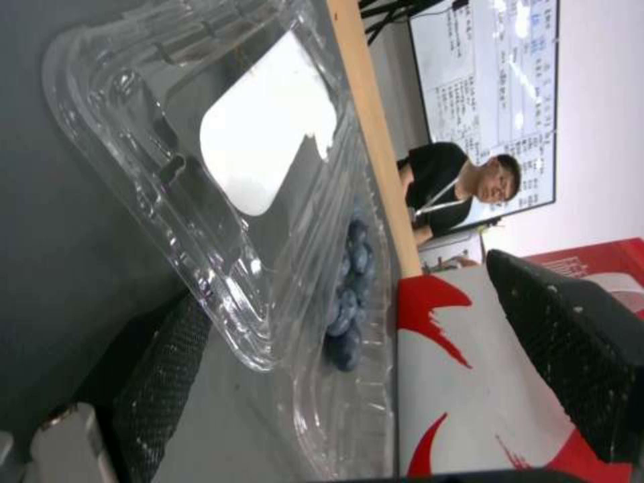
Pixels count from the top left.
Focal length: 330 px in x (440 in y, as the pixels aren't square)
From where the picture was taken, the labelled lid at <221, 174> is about 14.1 centimeters away.
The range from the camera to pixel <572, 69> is 231.8 centimeters.
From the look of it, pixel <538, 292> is 9.3 centimeters from the camera.
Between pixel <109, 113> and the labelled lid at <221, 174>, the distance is 5.0 centimeters.
